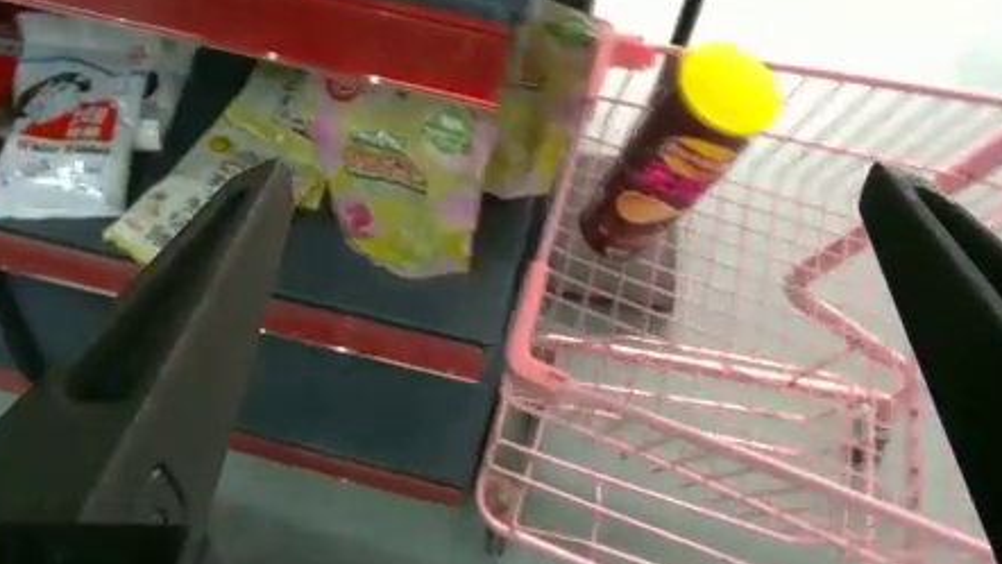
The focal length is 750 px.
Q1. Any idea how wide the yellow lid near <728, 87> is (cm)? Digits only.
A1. 6.8

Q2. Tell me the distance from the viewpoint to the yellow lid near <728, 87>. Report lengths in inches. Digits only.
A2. 18.2

